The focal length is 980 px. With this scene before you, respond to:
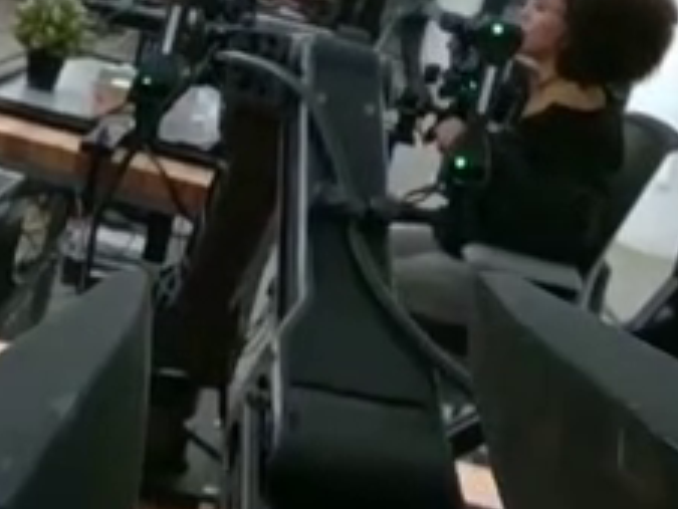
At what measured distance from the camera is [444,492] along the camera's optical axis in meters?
0.355

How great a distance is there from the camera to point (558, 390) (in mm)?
88

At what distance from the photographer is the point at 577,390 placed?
8.4 cm

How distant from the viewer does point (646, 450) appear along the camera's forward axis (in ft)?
0.245

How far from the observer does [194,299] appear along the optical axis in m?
0.712

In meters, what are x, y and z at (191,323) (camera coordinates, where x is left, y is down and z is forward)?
(0.110, 0.050, 0.723)

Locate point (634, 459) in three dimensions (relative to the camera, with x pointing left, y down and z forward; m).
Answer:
(-0.022, 0.015, 0.077)

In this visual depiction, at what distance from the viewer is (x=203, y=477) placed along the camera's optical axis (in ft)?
2.516

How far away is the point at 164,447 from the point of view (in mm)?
759

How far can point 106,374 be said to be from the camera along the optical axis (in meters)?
0.080

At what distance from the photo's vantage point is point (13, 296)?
8.576ft
